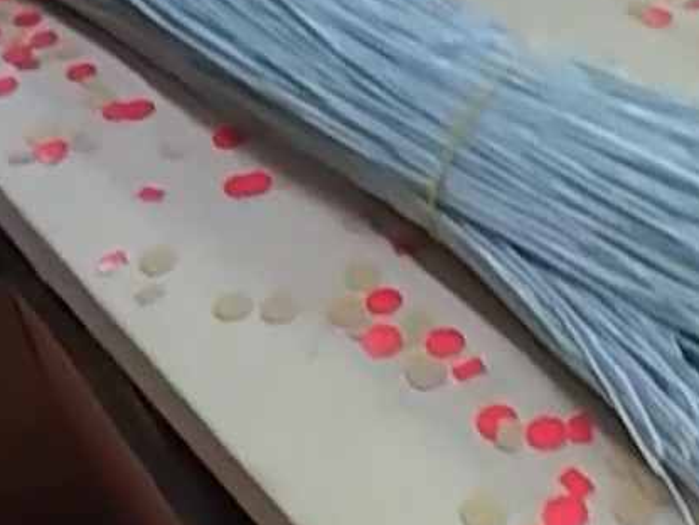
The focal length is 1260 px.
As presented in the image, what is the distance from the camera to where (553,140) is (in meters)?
0.412

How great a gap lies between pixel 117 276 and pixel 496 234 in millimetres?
147

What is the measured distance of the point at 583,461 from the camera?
1.319ft

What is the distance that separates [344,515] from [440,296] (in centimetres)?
9.4

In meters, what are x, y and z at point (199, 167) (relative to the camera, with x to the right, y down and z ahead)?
(-0.060, -0.039, 0.514)

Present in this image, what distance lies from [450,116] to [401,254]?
0.064 meters

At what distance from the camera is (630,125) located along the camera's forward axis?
397mm

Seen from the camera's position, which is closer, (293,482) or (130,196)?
(293,482)

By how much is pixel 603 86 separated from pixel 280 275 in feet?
0.458

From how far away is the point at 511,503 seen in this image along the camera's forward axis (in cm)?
39.4

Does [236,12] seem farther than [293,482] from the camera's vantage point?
Yes

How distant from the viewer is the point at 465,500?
1.307 ft

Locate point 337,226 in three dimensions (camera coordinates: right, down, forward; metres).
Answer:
(-0.004, -0.014, 0.484)

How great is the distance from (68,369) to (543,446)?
0.537m

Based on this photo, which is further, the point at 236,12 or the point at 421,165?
the point at 236,12

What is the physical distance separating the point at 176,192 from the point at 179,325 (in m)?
0.069

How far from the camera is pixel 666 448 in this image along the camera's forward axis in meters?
0.370

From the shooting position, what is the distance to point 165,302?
0.470 meters

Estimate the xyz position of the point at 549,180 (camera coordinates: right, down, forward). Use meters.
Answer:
(0.066, -0.027, 0.411)

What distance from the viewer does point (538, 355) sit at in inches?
16.98

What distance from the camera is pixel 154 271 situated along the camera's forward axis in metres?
0.477
